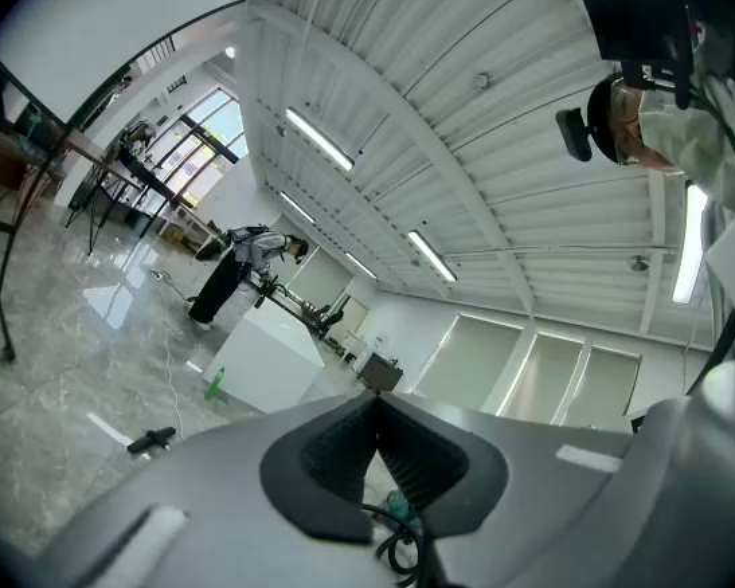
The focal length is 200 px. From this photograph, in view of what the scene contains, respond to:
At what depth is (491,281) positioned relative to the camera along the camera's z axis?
9.611 feet

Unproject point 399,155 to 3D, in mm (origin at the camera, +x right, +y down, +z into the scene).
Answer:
(356, -1578, 2019)

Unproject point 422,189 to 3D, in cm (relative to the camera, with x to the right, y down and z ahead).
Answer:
(67.3, -129.0, 229.3)

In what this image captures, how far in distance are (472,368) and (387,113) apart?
3.747m

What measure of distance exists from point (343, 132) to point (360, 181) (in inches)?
32.59

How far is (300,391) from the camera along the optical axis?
1.366m

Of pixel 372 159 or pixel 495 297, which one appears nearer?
pixel 372 159

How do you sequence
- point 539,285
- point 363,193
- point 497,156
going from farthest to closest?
point 363,193
point 539,285
point 497,156

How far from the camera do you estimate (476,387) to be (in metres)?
2.850

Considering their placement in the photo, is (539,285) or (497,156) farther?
(539,285)

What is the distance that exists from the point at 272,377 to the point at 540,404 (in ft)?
10.619

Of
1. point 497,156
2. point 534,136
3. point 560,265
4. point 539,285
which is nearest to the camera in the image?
point 534,136

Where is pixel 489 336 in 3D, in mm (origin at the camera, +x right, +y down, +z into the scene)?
(2127, 741, 3163)

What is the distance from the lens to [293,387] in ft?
4.414

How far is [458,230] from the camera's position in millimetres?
2478

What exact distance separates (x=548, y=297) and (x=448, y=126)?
8.313 ft

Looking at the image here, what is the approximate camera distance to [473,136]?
4.384 feet

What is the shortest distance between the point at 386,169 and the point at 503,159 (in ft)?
4.735

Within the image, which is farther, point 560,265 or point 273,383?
point 560,265

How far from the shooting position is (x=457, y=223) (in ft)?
7.862

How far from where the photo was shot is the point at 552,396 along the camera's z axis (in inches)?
77.08

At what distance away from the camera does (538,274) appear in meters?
2.112

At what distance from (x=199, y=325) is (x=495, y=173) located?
311.2 cm
